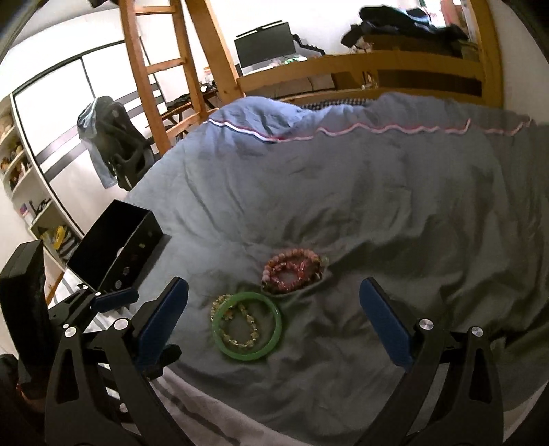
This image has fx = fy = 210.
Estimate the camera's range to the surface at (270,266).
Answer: 9.6 in
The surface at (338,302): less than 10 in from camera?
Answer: yes
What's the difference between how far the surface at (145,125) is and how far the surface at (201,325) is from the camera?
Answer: 67.4 in
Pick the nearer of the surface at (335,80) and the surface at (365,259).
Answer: the surface at (365,259)
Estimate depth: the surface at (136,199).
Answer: 16.4 in
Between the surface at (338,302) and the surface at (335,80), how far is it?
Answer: 65.6 in
